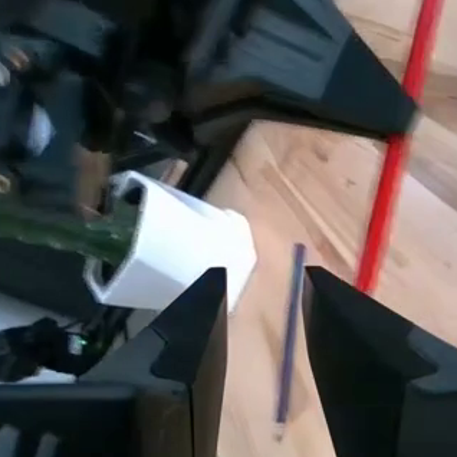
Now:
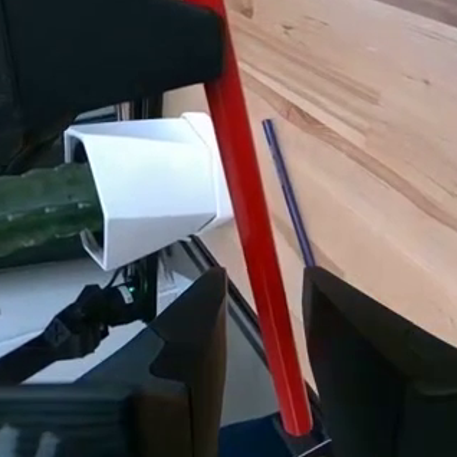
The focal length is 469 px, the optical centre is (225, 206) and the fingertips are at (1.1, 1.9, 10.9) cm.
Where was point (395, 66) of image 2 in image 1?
[428, 246]
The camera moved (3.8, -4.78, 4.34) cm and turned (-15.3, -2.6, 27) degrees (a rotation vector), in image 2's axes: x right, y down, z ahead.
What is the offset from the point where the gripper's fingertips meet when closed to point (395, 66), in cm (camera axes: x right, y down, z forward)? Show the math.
Match in image 1: (428, 246)
Lens distortion: small
Corrected for the turn = (428, 246) rotated by (15.3, 2.6, -27) degrees = (428, 15)
Disparity in y = 15 - 66 = -51 px
Pixels from centre = 15 - 206 = -191 px
Depth = (focal length * move down - pixels from centre * move ahead) / disparity = (469 * (-4.78) - (-191) * 4.34) / (-51) = (-2241.82 - (-828.94)) / (-51) = -1412.88 / (-51) = 27.7 cm
Right of the camera = (x - centre x) * depth / focal length = (395 - 225) * 27.7 / 469 = 10.0 cm
Down from the camera = (y - centre y) * depth / focal length = (66 - 206) * 27.7 / 469 = -8.3 cm
Offset = (right, down, depth) - fingertips = (10.0, -8.3, 27.7) - (1.1, 1.9, 10.9) = (8.9, -10.2, 16.8) cm
Between the fingers? no
